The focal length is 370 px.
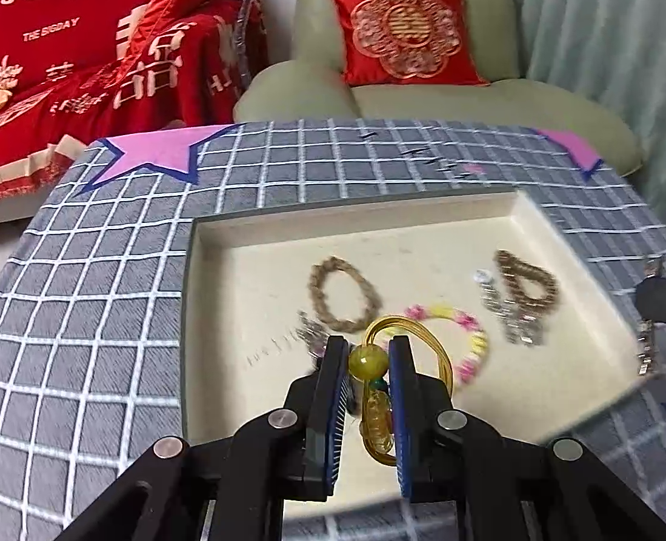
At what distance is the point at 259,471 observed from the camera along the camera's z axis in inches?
2.59

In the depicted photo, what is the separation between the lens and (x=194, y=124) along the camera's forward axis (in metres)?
0.781

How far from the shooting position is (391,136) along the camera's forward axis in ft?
1.439

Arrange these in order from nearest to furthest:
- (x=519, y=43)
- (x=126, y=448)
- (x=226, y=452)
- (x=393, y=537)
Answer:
1. (x=226, y=452)
2. (x=393, y=537)
3. (x=126, y=448)
4. (x=519, y=43)

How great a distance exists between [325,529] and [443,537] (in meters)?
0.060

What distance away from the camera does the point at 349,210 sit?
0.291 meters

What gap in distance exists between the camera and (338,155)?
39.7 centimetres

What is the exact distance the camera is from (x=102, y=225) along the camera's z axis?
313 millimetres

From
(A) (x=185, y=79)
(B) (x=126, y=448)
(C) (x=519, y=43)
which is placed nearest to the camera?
(B) (x=126, y=448)

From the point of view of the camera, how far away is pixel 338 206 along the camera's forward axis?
0.287 m

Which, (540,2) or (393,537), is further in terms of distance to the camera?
(540,2)

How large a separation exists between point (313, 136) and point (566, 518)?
44.2 centimetres

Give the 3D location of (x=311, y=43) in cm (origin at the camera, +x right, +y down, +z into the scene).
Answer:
(-8.0, -67.4, 97.3)

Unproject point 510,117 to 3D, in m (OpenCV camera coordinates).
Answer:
(0.413, -0.361, 0.756)

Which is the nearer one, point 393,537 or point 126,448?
point 393,537

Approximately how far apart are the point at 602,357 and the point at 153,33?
1.074 meters

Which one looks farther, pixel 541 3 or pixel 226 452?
pixel 541 3

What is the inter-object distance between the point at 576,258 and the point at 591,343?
0.070 m

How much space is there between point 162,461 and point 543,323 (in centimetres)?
26.2

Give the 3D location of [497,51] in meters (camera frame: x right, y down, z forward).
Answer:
(0.522, -0.714, 0.982)

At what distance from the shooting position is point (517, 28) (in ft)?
3.455

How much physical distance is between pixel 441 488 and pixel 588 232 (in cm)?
36.4

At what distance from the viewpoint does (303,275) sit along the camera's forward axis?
0.892 ft
